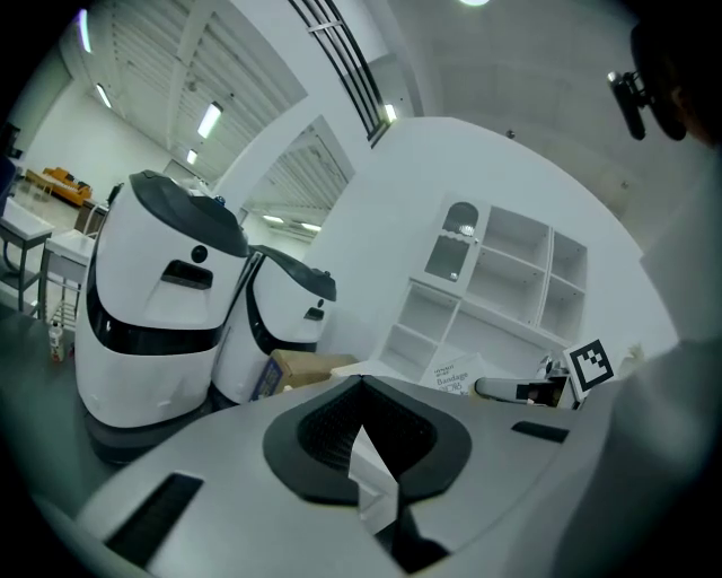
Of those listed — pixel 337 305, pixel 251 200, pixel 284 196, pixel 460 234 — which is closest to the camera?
pixel 460 234

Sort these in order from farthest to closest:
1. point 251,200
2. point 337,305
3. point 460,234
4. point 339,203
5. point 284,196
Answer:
point 251,200, point 284,196, point 339,203, point 337,305, point 460,234

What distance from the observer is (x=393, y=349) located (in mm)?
1044

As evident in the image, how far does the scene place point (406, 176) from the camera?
4.606 ft

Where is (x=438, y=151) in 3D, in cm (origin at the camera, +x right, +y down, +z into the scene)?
(78.1, -139.8, 134.4)

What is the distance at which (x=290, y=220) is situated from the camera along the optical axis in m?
4.392

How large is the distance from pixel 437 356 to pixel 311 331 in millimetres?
685

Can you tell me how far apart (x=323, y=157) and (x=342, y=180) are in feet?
1.414

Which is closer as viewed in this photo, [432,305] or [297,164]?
[432,305]

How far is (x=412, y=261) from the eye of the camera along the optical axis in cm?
116.1

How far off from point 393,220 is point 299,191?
271.9 cm

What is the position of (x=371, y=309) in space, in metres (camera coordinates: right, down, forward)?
(0.079, 0.135, 1.188)

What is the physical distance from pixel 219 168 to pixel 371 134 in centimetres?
400.9

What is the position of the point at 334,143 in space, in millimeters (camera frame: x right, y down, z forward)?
(-261, -1481, 1394)

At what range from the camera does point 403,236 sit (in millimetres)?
1242

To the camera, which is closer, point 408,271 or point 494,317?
point 494,317

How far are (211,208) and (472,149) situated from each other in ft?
6.768

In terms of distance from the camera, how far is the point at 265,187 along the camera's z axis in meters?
3.455

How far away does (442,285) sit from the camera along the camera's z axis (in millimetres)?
807

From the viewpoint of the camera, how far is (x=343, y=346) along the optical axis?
46.99 inches

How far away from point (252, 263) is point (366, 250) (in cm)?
83.9

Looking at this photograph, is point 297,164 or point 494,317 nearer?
point 494,317

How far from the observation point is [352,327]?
1207 millimetres
